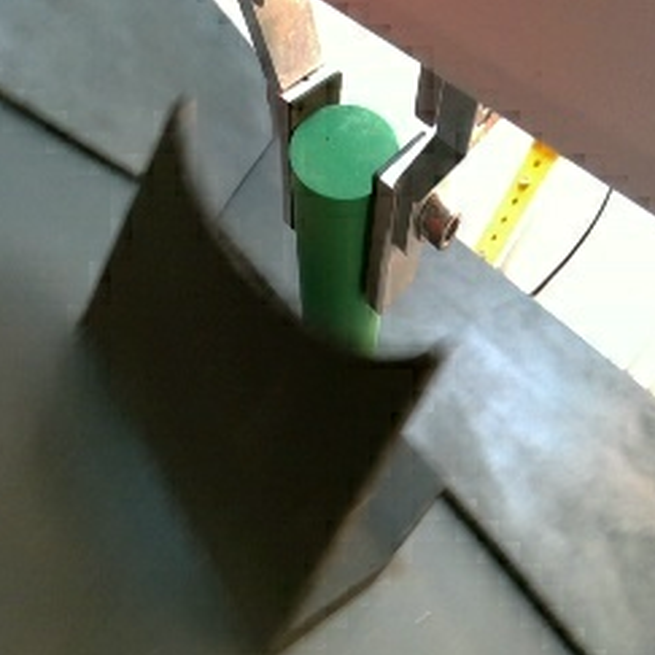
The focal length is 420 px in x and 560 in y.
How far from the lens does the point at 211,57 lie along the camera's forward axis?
0.462m

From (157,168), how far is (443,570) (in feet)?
0.646

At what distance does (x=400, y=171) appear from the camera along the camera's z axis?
10.9cm

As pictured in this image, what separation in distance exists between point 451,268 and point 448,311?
1.99 inches

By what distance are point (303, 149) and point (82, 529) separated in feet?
0.309

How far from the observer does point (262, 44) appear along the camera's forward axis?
4.59 inches

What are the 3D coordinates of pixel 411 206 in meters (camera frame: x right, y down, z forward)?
(0.021, -0.023, 0.107)

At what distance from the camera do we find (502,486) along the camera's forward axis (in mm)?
307

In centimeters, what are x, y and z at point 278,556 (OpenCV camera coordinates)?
(-1.2, 4.3, 10.5)

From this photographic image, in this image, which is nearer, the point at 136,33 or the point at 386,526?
the point at 386,526

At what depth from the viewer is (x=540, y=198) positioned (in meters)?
0.524

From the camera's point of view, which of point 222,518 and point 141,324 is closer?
point 222,518

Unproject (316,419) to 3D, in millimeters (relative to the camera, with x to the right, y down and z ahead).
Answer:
(-3, 17, 106)

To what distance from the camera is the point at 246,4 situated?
11.2 centimetres

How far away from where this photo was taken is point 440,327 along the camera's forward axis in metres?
0.387

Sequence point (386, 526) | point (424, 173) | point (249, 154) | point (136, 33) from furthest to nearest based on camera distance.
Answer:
point (249, 154) → point (136, 33) → point (386, 526) → point (424, 173)

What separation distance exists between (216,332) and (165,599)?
0.055 metres

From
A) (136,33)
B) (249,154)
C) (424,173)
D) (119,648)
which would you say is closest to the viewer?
(119,648)

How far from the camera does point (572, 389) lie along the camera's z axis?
0.359 meters

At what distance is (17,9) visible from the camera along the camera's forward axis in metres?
0.292

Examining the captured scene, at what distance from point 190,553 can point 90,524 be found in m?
0.027

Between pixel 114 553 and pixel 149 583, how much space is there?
0.033 feet

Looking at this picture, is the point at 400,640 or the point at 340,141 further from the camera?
the point at 400,640
